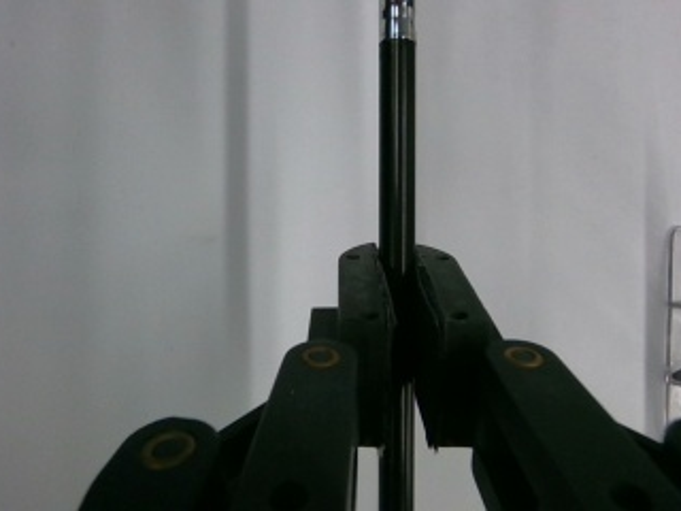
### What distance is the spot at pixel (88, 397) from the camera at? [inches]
6

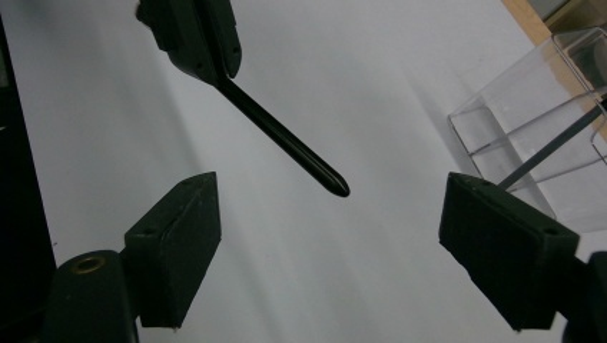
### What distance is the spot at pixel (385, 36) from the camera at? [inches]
12

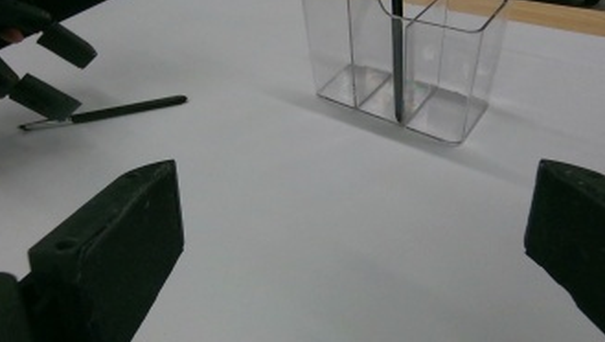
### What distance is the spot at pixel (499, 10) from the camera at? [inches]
9

